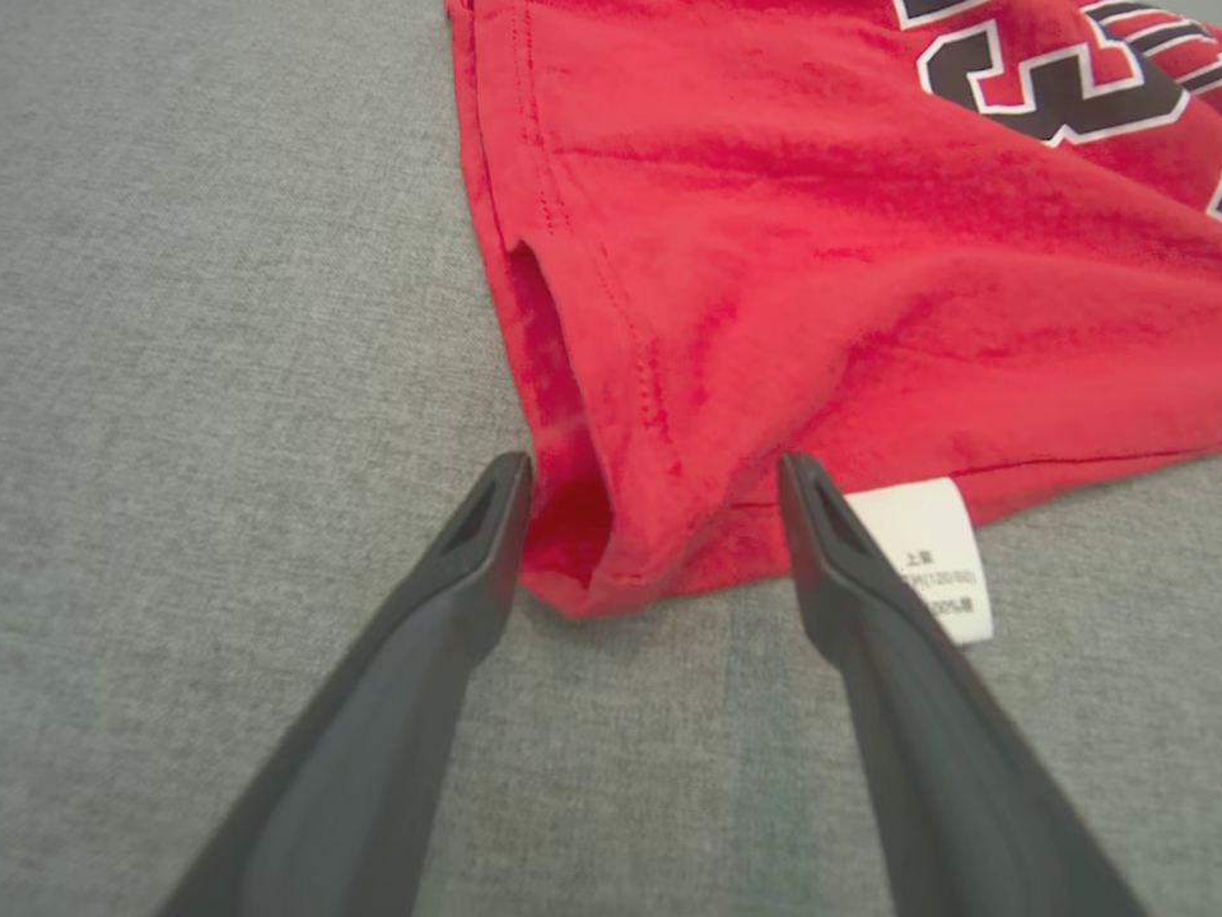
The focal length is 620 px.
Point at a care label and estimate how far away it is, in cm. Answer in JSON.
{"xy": [941, 547], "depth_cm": 11.5}
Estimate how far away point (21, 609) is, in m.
0.098
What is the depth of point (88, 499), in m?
0.107
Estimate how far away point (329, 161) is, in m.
0.158
